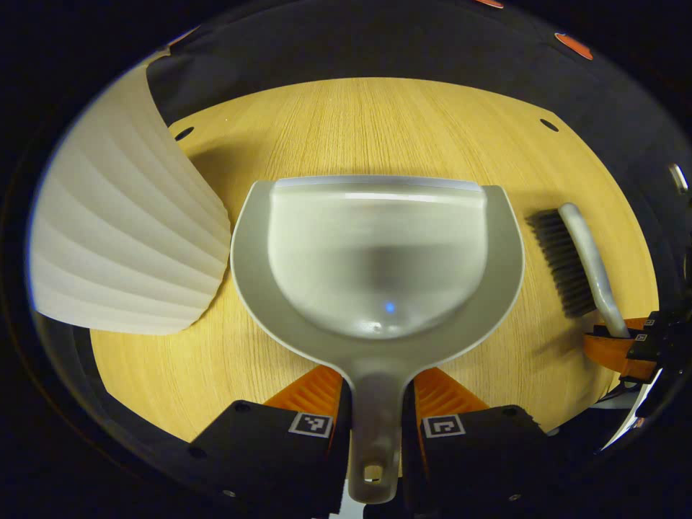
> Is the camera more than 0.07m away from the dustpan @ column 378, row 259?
yes
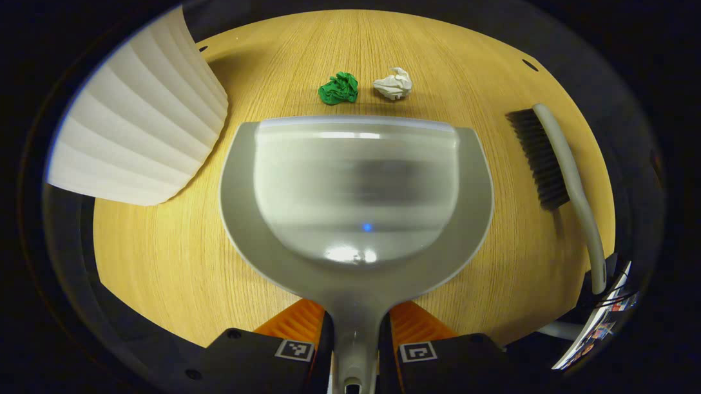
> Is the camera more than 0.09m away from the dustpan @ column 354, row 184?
yes
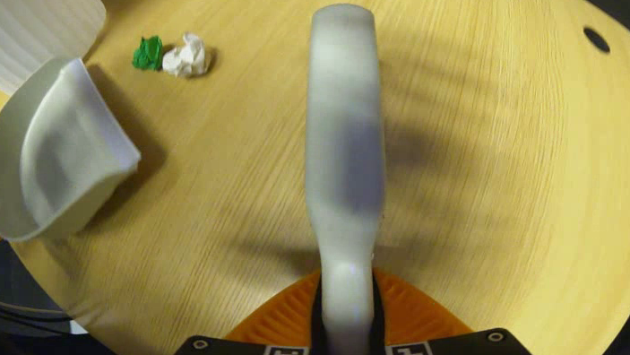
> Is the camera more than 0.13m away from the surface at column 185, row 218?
yes
